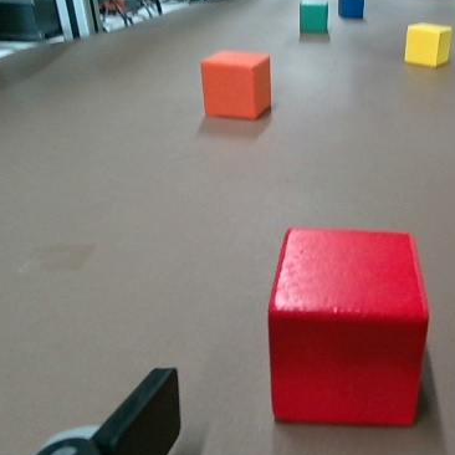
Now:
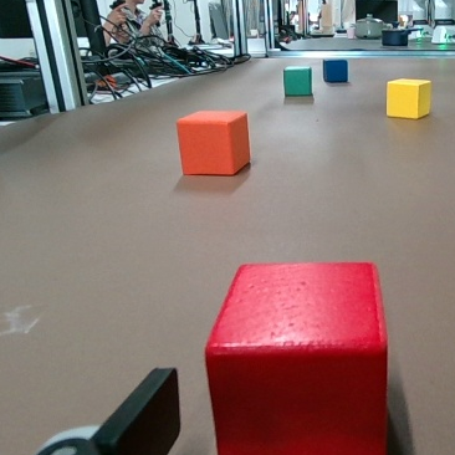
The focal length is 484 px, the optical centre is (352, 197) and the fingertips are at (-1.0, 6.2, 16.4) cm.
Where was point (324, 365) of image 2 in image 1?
[371, 329]
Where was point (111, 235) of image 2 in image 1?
[143, 177]
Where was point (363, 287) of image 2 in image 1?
[404, 258]
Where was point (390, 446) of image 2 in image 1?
[420, 397]
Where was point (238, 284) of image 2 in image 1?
[288, 247]
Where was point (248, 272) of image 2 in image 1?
[296, 236]
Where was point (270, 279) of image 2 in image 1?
[318, 244]
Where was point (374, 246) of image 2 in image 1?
[397, 205]
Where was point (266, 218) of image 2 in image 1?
[291, 168]
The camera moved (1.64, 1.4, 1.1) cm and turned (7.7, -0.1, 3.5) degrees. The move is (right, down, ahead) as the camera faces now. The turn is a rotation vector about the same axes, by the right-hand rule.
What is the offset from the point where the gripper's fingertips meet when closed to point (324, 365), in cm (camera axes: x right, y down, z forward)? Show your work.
In image 1: (371, 329)
Lens distortion: small
Without the rotation = (371, 329) rotated by (-7.7, 0.1, -3.5) degrees = (383, 400)
Parallax in x = 383 - 324 = 59 px
Pixels from centre = 383 - 352 = 31 px
Depth = (focal length * move right - pixels from centre * move ahead) / parallax = (484 * 1.64 - 31 * 1.1) / 59 = (793.76 - 34.1) / 59 = 759.66 / 59 = 12.9 cm
Right of the camera = (x - centre x) * depth / focal length = (324 - 352) * 12.9 / 484 = -0.7 cm
Down from the camera = (y - centre y) * depth / focal length = (365 - 197) * 12.9 / 484 = 4.5 cm
Offset = (right, down, depth) - fingertips = (-0.7, 4.5, 12.9) - (-1.0, 6.2, 16.4) = (0.3, -1.7, -3.5) cm
Between the fingers? no
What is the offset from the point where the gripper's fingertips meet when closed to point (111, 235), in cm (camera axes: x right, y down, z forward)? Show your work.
In image 1: (143, 177)
Lens distortion: small
Without the rotation = (143, 177) rotated by (-7.7, 0.1, -3.5) degrees = (144, 255)
Parallax in x = 144 - 111 = 33 px
Pixels from centre = 144 - 352 = -208 px
Depth = (focal length * move right - pixels from centre * move ahead) / parallax = (484 * 1.64 - (-208) * 1.1) / 33 = (793.76 - (-228.8)) / 33 = 1022.56 / 33 = 31.0 cm
Right of the camera = (x - centre x) * depth / focal length = (111 - 352) * 31.0 / 484 = -15.4 cm
Down from the camera = (y - centre y) * depth / focal length = (235 - 197) * 31.0 / 484 = 2.4 cm
Offset = (right, down, depth) - fingertips = (-15.4, 2.4, 31.0) - (-1.0, 6.2, 16.4) = (-14.4, -3.8, 14.6) cm
Between the fingers? no
